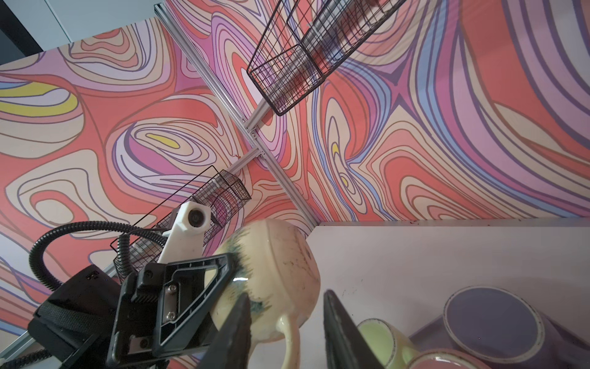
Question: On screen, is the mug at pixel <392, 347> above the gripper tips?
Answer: no

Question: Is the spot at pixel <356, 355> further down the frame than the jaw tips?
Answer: yes

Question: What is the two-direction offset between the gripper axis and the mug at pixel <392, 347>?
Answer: right by 0.118 meters / down by 0.157 meters

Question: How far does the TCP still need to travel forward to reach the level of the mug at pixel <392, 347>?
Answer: 0.059 meters

